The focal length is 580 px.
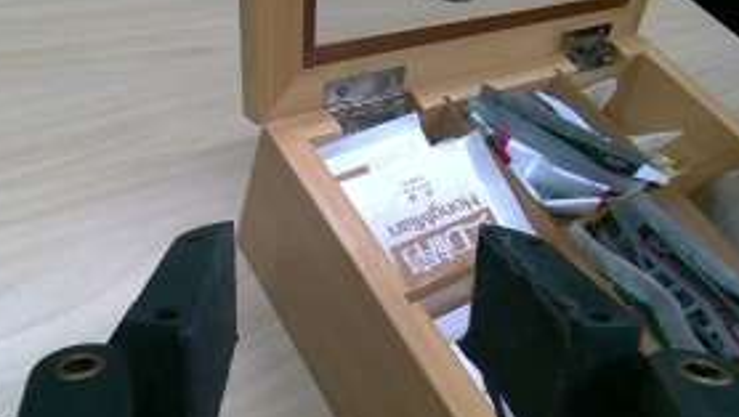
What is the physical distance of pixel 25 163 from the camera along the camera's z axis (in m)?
0.247

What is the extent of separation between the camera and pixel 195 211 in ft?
0.856

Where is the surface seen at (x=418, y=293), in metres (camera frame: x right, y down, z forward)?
(0.015, 0.026, 0.177)

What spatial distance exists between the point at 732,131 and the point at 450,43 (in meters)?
0.149

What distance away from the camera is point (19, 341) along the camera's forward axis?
0.200 meters

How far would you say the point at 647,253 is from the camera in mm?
224

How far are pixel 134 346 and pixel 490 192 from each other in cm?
17.2

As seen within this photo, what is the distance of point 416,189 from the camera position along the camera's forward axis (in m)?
0.216

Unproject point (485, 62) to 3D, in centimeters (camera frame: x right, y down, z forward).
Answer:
(4.9, -6.3, 25.9)

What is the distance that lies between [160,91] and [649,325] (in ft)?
0.813

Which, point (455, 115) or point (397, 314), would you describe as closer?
point (397, 314)

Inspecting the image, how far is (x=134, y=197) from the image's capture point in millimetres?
254

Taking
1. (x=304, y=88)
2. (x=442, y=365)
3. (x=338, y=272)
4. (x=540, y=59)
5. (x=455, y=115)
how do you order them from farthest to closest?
(x=540, y=59), (x=455, y=115), (x=304, y=88), (x=338, y=272), (x=442, y=365)

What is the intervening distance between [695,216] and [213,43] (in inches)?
10.18

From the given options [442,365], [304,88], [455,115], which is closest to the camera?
[442,365]

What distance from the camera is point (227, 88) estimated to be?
0.315 metres

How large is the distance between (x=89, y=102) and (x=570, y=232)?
0.756 ft

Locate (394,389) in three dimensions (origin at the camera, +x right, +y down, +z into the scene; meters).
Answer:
(0.008, 0.057, 0.179)

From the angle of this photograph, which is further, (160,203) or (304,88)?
(160,203)

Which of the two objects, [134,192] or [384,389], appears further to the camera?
[134,192]

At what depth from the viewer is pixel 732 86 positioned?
480 millimetres

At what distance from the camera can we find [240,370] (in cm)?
22.1

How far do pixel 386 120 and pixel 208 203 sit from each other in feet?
0.313
